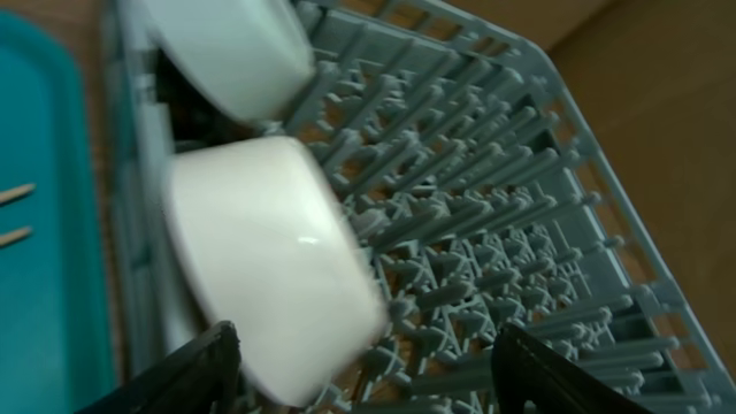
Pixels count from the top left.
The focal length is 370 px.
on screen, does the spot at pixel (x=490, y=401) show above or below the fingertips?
In the 2D image, the spot at pixel (x=490, y=401) is below the fingertips.
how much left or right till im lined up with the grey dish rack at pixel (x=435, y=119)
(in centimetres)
About 7.7 centimetres right, I think.
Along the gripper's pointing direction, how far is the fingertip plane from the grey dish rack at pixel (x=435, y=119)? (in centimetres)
Still 35.3 centimetres.
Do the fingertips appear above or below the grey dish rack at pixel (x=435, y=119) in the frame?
In the frame, the fingertips are below the grey dish rack at pixel (x=435, y=119).
